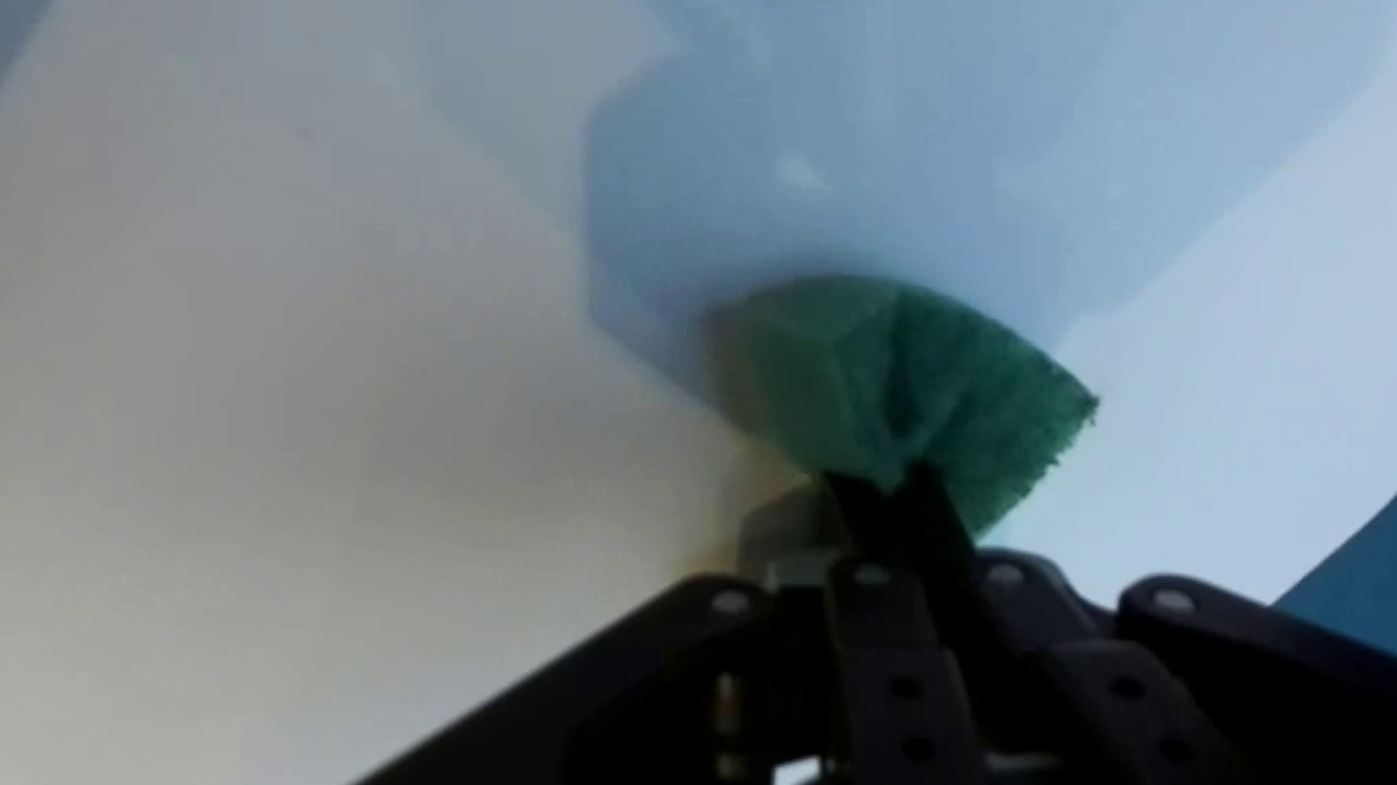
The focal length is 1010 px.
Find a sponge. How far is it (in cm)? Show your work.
Location: (895, 381)
Opposite edges: (734, 326), (1057, 455)
Apparent size = √((1057 - 734)² + (455 - 326)²) = 348 px
Physical size ≈ 5.6 cm
Distance = focal length · physical size / apparent size = 1010 · 5.6 / 348 = 16.3 cm
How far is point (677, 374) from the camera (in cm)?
16.1
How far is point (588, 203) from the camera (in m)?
0.148
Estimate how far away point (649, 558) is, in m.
0.169
